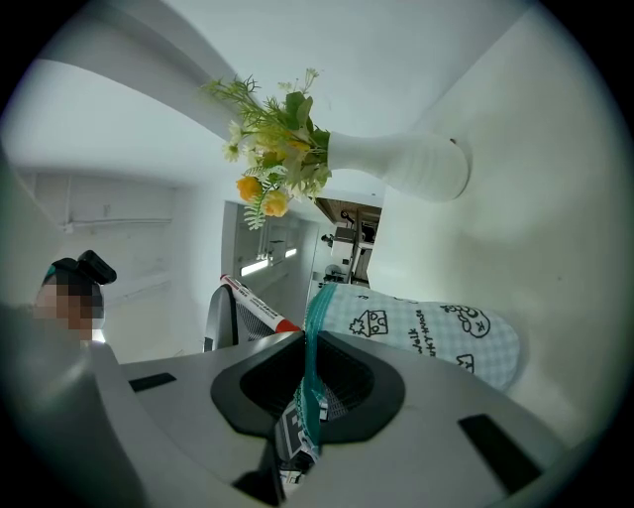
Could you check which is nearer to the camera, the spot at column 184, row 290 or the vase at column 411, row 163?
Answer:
The vase at column 411, row 163 is nearer the lens.
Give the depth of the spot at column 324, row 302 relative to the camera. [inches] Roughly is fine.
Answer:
Maybe 5 in.
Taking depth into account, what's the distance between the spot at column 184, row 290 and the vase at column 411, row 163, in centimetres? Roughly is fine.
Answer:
Around 252 cm.
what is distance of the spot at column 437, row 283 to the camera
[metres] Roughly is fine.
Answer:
I'd estimate 0.20 m.
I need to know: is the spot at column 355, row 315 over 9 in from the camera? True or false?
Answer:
False.
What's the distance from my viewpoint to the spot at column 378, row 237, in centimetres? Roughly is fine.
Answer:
I'd say 67 cm.
